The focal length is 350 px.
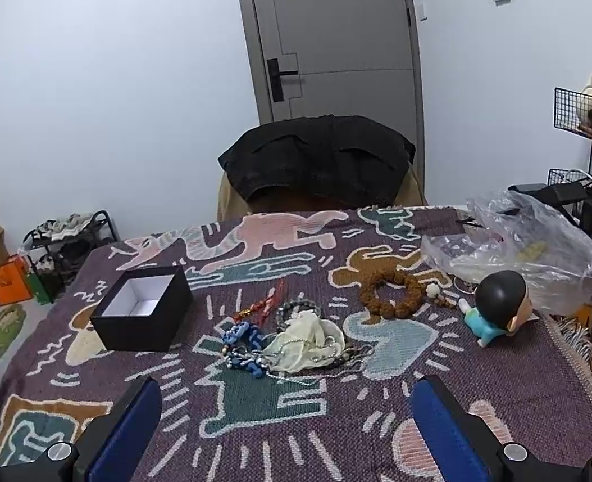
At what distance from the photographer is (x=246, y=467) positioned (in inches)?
10.03

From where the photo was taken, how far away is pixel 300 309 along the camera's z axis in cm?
45.0

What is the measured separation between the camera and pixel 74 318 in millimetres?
492

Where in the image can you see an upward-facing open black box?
(141, 309)

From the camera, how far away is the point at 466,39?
3.599 ft

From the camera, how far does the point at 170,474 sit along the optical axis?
9.79 inches

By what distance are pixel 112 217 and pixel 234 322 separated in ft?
6.138

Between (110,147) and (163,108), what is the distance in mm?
393

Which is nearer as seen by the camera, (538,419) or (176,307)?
(538,419)

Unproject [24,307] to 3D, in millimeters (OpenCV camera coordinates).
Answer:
(-1995, 419, 1939)

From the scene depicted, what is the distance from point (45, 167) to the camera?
1.755 m

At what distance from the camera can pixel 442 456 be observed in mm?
81

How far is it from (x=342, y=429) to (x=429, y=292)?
21.9 cm

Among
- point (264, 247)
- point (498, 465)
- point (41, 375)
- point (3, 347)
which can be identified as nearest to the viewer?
point (498, 465)

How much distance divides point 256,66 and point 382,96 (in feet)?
2.215

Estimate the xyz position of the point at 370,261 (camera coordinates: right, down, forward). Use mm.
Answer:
(117, 31, 530)

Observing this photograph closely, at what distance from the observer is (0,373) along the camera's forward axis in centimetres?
135.1
